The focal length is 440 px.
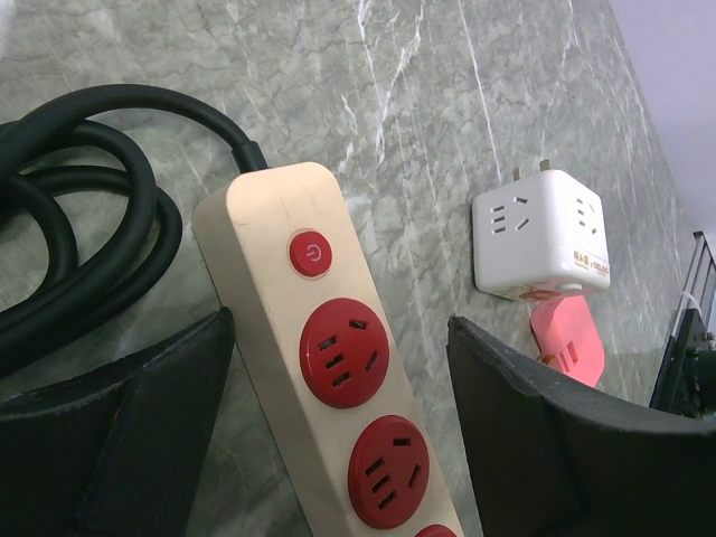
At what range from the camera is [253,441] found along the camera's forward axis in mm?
153

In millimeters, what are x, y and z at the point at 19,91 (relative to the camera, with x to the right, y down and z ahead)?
(-99, -53, 127)

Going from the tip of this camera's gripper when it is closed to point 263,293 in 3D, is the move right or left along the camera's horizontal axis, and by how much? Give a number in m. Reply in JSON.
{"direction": "left", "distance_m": 0.022}

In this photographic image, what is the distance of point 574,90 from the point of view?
0.415m

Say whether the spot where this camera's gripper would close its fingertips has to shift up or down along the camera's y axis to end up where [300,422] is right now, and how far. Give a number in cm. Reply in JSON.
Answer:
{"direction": "down", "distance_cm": 3.0}

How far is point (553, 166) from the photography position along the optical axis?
353mm

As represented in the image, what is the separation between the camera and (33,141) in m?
0.116

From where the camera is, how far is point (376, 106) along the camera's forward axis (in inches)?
8.93

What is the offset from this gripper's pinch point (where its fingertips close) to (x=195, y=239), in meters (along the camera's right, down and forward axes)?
(-0.051, -0.029, 0.004)

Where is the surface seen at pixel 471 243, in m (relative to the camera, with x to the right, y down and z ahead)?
(0.068, -0.017, 0.259)

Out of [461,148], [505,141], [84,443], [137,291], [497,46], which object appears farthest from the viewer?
[497,46]

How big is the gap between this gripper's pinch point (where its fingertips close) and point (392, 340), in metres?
0.024

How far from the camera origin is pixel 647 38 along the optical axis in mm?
565

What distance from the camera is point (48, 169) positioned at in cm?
12.3

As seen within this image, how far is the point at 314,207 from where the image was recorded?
149 millimetres

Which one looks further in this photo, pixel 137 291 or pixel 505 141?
pixel 505 141

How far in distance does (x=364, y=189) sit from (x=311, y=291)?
3.33 inches

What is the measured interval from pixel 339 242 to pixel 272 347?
43mm

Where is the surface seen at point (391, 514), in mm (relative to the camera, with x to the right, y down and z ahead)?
(11, 81, 145)

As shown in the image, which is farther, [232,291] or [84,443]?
[232,291]

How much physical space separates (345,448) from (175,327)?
0.223ft

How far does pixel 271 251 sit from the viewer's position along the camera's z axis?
0.439 ft

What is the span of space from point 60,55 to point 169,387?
11.2 centimetres

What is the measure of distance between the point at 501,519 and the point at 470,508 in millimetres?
144

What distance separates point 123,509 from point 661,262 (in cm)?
57.2

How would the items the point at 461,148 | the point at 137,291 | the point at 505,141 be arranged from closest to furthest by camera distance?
the point at 137,291 → the point at 461,148 → the point at 505,141

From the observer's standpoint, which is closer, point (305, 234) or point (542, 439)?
point (542, 439)
